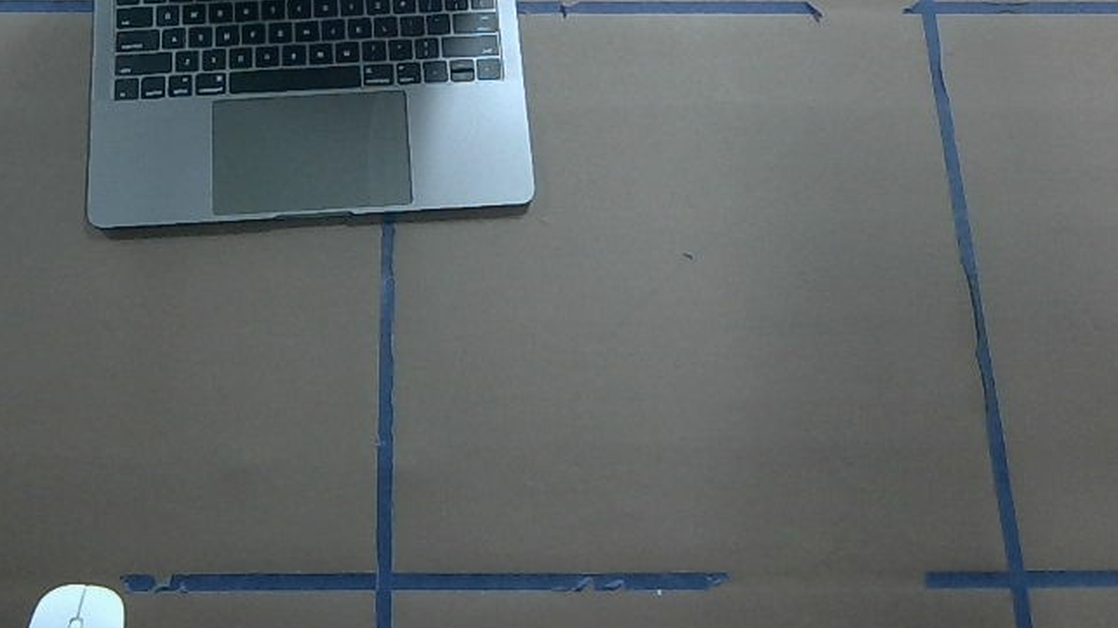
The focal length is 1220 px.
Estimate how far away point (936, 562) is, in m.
0.763
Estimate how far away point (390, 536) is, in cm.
76.8
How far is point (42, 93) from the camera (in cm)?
87.0
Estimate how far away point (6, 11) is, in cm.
89.6
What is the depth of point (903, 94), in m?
0.876
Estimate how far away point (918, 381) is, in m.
0.800
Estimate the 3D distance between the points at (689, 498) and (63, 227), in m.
0.454
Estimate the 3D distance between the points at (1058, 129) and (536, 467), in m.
0.444
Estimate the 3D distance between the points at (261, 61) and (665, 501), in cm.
40.6
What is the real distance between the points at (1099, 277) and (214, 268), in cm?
60.2
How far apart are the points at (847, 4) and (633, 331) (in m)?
0.299
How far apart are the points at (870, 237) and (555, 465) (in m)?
0.271
